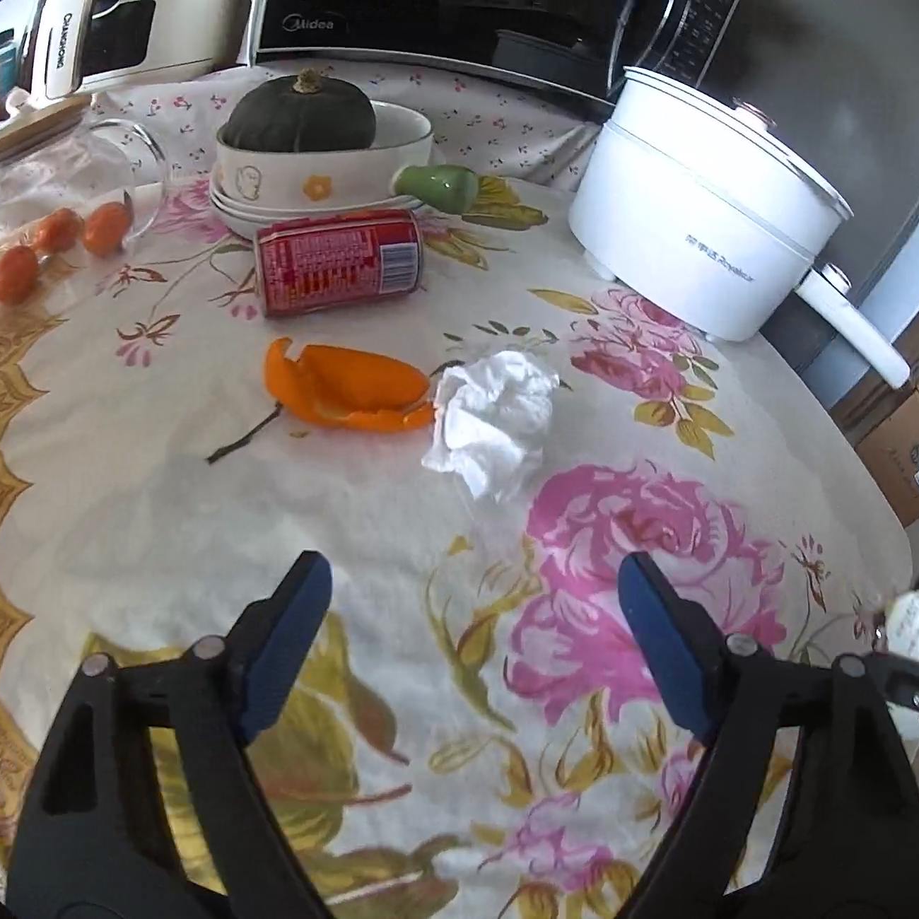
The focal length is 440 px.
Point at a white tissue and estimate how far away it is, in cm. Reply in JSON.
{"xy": [493, 404], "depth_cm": 16.2}
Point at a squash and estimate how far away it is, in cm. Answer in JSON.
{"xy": [309, 113], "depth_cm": 18.3}
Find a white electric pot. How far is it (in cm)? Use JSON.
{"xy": [690, 206], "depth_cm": 24.3}
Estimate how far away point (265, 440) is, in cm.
16.8
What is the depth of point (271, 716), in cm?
6.6
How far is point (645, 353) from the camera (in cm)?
28.2
